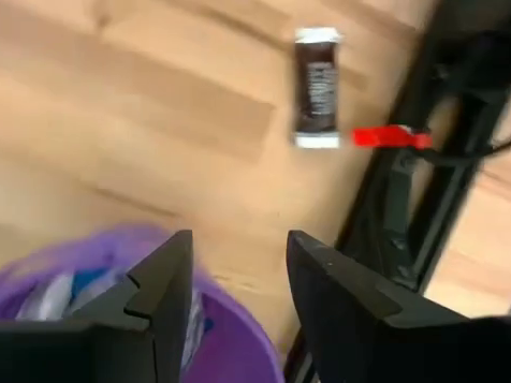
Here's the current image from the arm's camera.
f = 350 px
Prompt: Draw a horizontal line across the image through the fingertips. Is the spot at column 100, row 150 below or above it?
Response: above

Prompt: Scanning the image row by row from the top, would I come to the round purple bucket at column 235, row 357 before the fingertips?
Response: no

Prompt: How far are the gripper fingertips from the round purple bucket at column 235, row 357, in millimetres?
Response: 119

